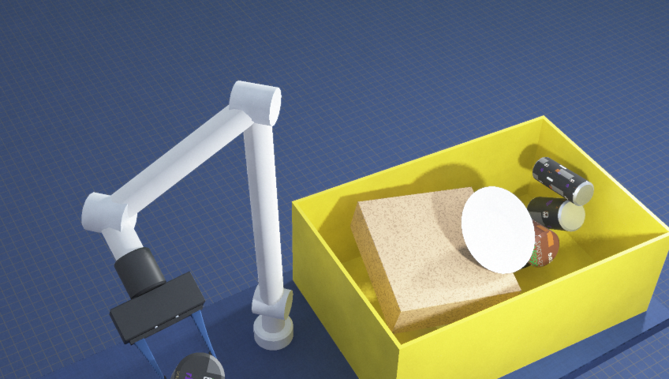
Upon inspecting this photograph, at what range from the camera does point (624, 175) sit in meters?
3.37

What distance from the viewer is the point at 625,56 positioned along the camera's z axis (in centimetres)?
393.0

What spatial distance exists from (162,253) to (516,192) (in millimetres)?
1321

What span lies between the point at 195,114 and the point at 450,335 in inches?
84.91

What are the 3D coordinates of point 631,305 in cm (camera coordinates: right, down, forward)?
(58.6, 22.8, 188.7)

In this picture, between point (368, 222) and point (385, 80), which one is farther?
point (385, 80)

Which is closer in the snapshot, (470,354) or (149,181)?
(149,181)

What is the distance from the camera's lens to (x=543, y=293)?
1.69m

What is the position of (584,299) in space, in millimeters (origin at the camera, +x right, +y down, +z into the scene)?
(463, 204, 1776)

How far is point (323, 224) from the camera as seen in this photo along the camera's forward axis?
1.91 meters

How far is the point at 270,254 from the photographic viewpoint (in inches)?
65.46

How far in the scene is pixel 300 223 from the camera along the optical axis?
5.979 ft

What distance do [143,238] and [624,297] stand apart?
67.46 inches

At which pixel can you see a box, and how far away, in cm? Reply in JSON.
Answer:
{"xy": [425, 260], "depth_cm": 177.7}

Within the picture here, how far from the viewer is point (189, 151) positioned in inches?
55.56

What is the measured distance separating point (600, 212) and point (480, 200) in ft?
1.01

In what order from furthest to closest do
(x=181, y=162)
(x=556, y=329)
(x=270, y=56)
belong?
(x=270, y=56)
(x=556, y=329)
(x=181, y=162)

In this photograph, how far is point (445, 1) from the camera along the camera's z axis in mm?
4224
